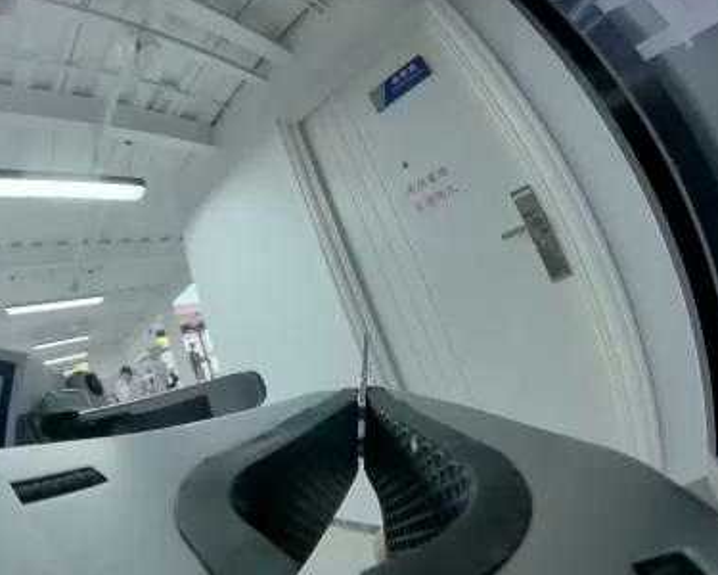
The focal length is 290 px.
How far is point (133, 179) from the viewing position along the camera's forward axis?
1.46 m

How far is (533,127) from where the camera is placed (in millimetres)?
785

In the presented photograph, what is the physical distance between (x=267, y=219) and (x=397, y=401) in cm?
159.3

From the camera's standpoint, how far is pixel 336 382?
1.37 meters

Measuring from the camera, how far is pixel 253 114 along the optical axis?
1563mm

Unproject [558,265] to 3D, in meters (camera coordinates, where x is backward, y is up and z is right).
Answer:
(-0.840, 0.057, 0.649)

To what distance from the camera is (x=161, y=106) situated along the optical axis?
4.930ft

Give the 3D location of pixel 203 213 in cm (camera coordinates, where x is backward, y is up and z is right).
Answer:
(-193.6, 52.7, -115.3)

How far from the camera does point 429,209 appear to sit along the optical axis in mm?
1071

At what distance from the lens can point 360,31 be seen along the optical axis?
1095 millimetres

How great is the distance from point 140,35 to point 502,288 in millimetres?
1964

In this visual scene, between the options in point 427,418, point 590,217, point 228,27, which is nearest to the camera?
point 427,418

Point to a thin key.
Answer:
(362, 382)

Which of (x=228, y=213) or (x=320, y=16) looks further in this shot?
(x=228, y=213)

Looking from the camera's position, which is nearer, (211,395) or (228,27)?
(211,395)

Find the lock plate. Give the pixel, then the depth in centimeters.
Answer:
(542,232), 85.3 centimeters

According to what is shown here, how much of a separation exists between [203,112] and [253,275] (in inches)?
51.10

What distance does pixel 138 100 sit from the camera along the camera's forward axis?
137.2 cm

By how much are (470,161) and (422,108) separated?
313 millimetres
